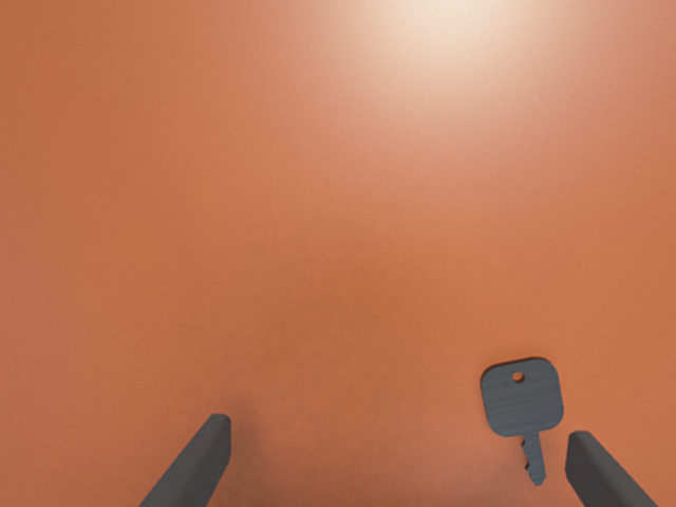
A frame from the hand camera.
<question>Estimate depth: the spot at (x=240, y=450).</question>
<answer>7 inches.</answer>
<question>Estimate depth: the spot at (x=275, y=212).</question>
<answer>6 inches.</answer>
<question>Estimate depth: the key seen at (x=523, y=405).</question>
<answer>6 inches.</answer>
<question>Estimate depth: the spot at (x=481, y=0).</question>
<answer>6 inches.</answer>
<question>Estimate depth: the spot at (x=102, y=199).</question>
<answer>6 inches.</answer>
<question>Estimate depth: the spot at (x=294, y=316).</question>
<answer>6 inches.</answer>
